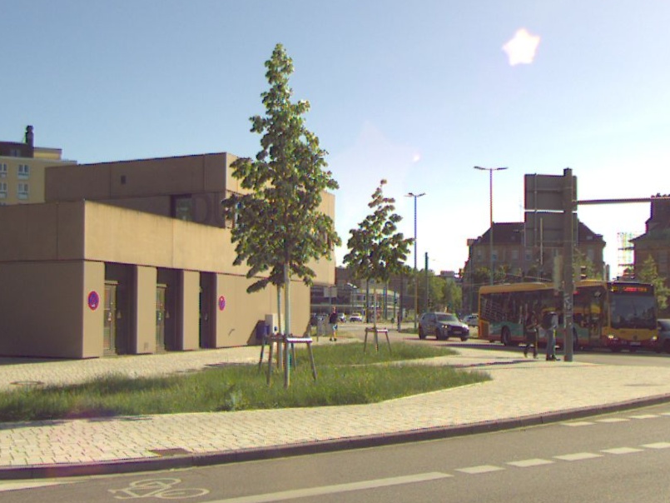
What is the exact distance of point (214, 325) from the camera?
31.7 meters

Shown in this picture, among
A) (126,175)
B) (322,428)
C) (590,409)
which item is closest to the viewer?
(322,428)

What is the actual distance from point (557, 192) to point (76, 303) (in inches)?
640

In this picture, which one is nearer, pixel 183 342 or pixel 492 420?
pixel 492 420

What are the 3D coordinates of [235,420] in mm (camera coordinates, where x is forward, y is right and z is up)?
(10409, -1305, -2086)

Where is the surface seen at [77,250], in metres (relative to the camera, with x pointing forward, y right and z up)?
(23.83, -7.67, 0.04)

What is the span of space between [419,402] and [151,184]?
23.4 m

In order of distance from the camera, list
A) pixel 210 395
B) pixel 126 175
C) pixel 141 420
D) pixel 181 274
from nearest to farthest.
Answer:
pixel 141 420 → pixel 210 395 → pixel 181 274 → pixel 126 175

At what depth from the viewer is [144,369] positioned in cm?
1949

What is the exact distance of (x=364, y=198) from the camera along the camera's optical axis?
2833cm

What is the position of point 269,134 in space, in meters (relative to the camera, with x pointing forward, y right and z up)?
(14.34, -1.18, 1.96)

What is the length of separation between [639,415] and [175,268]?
2039 centimetres

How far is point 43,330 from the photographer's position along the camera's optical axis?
24072mm

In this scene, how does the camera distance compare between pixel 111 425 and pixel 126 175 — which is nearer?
pixel 111 425

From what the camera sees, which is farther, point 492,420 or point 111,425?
point 492,420

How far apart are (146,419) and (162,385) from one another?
4.54 metres

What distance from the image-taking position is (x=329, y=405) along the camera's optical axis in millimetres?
12104

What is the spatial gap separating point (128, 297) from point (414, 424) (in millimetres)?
18155

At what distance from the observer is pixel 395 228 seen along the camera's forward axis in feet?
90.5

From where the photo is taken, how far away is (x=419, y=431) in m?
9.89

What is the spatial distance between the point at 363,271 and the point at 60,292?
386 inches

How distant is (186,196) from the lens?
32.8m

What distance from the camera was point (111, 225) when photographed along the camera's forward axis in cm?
2532
